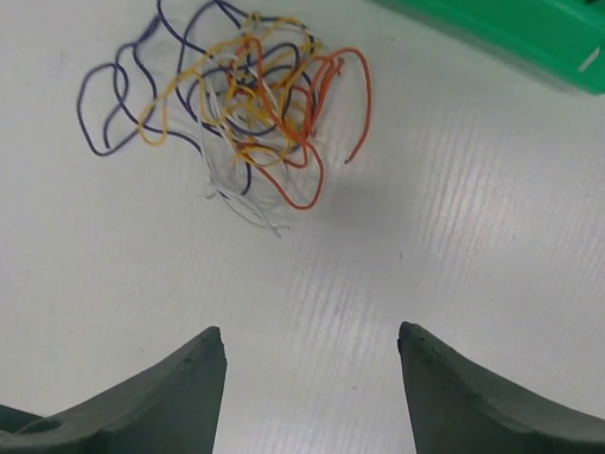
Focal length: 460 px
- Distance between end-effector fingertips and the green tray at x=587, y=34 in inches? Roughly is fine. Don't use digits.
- Six inches
